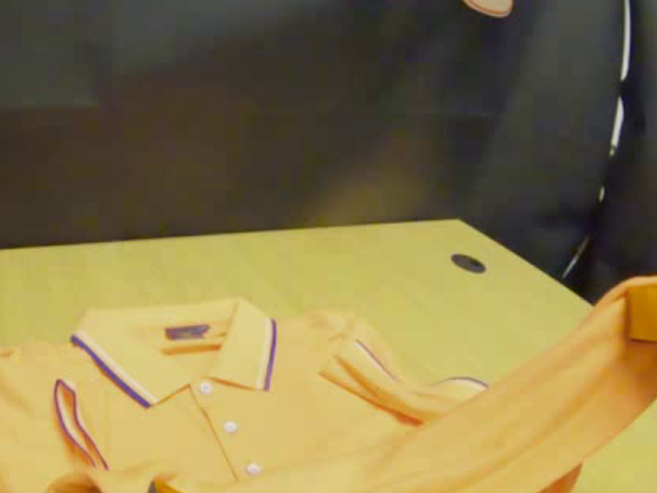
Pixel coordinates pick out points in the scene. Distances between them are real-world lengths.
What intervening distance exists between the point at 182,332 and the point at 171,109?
28.6 cm

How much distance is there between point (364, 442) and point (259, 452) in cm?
8.3

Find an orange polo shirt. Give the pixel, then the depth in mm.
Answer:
(220, 414), 361 mm

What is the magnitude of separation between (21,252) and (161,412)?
29.8 centimetres

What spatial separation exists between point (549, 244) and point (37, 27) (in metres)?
1.043

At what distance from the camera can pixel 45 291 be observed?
0.444m

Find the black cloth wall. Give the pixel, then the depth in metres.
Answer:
(61, 110), 0.466 metres

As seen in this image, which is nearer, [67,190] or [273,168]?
[67,190]

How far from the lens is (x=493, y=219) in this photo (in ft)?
3.094

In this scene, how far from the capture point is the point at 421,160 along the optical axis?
2.525 ft

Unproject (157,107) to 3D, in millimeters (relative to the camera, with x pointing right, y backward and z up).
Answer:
(-180, -525, 178)

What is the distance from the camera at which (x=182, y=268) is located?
54.8 cm

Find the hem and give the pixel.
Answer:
(460, 461)

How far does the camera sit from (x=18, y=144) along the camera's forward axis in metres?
0.455

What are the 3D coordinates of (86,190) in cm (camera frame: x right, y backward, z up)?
(-26.7, -52.3, 7.5)

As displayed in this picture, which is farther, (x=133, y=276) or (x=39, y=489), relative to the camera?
(x=133, y=276)

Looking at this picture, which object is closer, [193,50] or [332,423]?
[332,423]

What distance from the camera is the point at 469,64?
735mm

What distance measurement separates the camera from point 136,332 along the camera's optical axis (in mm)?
413

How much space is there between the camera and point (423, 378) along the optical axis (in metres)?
0.467
